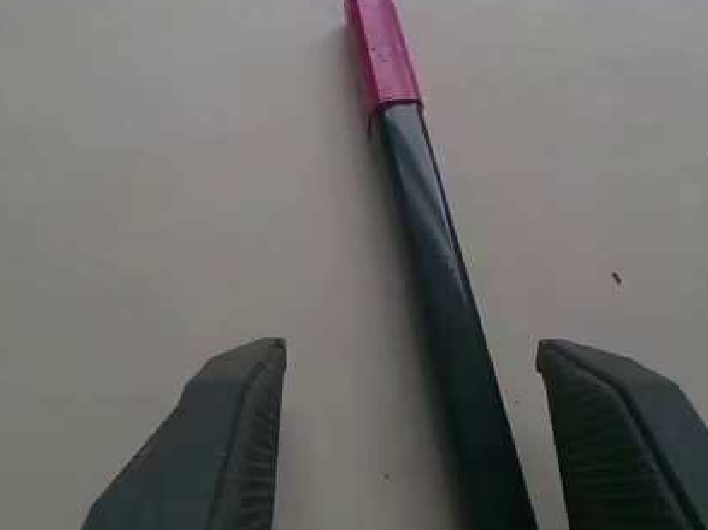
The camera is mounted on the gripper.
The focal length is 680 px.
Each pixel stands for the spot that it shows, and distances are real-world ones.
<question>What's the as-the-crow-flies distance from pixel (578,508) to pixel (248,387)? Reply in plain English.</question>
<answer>Straight line: 0.045 meters.</answer>
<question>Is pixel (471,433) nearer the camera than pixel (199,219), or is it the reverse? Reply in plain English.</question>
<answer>Pixel (471,433) is the nearer one.</answer>
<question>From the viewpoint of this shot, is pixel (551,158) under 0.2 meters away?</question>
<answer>yes</answer>
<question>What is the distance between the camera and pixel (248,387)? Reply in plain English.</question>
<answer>Looks like 0.082 meters.</answer>
